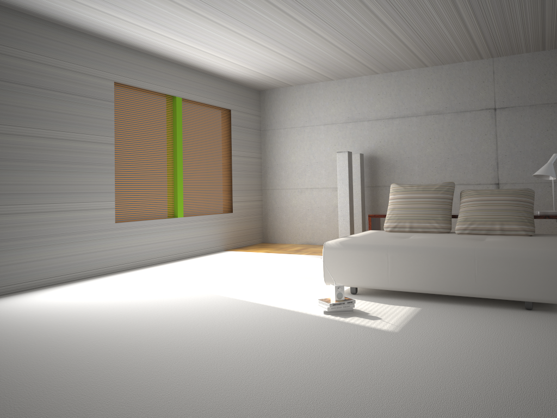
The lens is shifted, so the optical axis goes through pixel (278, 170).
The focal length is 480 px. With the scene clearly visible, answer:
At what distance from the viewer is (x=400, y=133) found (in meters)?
8.56

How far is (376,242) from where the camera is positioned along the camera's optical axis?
15.7ft

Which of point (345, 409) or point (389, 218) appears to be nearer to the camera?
point (345, 409)

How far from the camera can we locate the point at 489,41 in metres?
6.93

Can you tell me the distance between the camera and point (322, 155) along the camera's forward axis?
9.27m

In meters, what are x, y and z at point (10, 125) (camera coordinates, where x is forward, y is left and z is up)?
(5.28, 2.95, 0.49)

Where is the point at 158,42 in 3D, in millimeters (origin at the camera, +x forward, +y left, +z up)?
(6674, 1672, 1773)

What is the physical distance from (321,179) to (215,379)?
6753 millimetres

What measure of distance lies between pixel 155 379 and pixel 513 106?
23.0 feet

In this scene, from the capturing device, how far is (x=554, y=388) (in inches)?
97.5

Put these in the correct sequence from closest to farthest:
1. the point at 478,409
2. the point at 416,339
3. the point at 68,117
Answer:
the point at 478,409 → the point at 416,339 → the point at 68,117

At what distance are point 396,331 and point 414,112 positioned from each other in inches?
220

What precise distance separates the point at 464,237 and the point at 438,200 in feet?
2.45

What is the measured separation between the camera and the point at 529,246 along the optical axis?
13.7ft

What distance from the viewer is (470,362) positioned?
113 inches

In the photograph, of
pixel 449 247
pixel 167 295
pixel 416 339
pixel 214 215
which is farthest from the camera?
pixel 214 215

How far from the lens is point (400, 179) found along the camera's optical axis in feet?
28.0

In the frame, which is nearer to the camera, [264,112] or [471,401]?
[471,401]

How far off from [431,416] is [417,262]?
2316mm

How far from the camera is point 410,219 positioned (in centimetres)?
573

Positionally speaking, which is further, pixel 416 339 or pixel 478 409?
pixel 416 339

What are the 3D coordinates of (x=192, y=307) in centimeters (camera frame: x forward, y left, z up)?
(440, 79, -126)

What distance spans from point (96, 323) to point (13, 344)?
0.66 m
